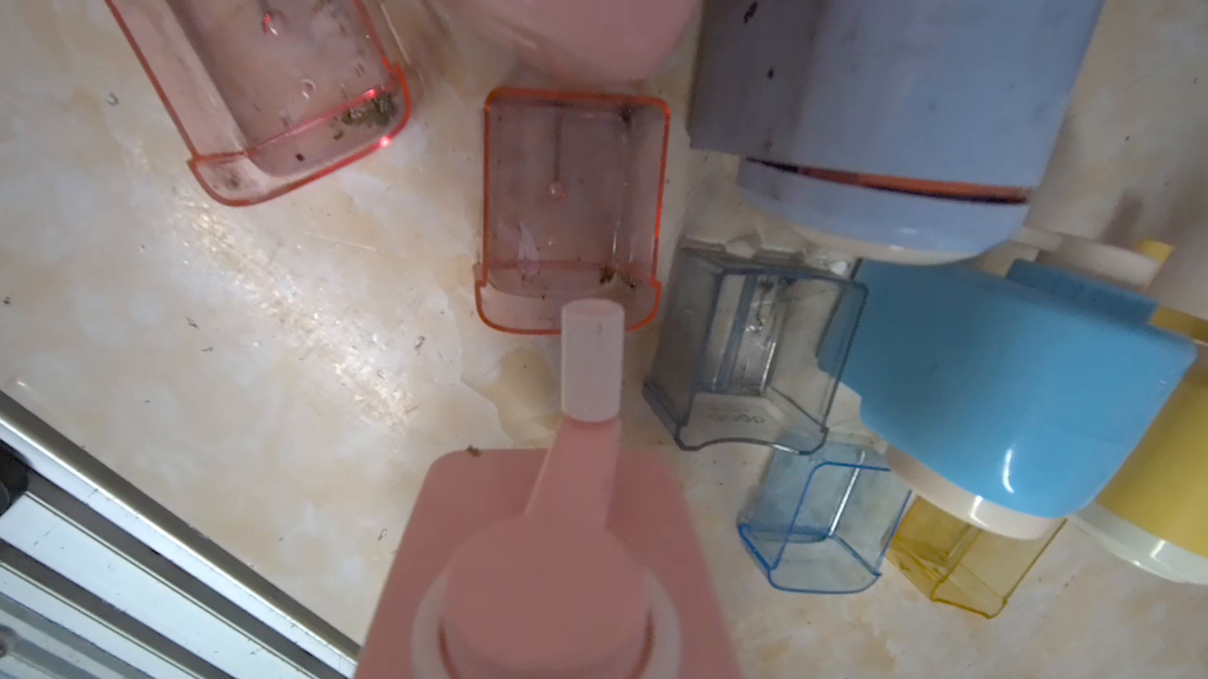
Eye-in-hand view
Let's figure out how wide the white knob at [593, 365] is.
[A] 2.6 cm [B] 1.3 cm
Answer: B
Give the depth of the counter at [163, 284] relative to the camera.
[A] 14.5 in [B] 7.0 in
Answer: B
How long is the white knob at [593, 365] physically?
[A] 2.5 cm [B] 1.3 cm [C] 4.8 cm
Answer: A
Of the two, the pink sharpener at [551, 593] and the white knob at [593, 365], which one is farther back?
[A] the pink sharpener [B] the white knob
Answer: B
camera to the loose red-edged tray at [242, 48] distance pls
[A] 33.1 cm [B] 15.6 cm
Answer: B
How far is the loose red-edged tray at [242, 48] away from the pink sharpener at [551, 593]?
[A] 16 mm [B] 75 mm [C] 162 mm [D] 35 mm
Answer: C
